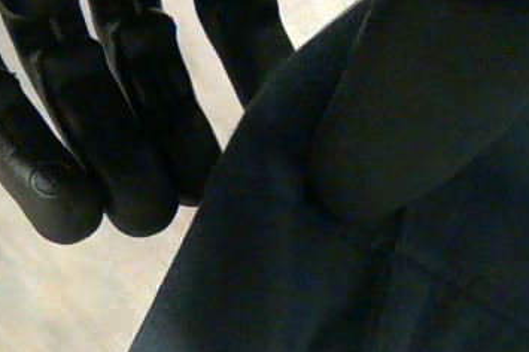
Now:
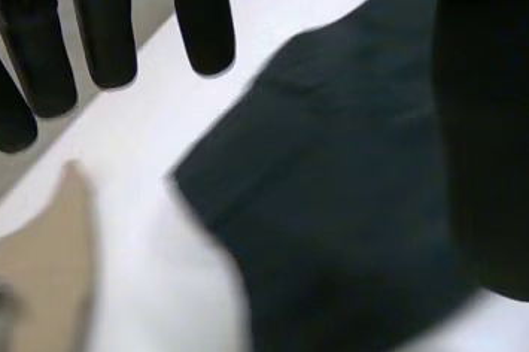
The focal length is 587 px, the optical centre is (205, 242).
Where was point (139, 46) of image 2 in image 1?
hidden
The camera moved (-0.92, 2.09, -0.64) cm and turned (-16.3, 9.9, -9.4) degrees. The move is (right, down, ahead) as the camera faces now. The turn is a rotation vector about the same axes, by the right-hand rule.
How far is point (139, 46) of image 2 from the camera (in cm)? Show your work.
Match in image 1: hidden, so can't triangulate
Depth by eye ≈ 67.3 cm
